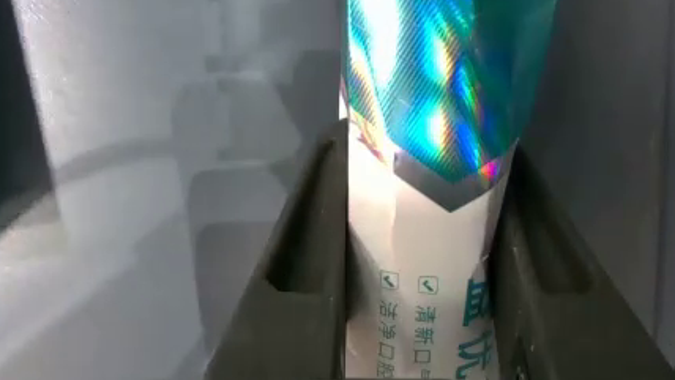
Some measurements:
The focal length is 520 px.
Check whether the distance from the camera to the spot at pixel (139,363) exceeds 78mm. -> yep
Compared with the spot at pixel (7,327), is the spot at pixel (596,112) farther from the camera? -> yep
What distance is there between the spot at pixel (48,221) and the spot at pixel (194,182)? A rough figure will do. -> 40mm
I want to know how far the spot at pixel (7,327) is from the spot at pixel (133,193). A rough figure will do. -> 51mm
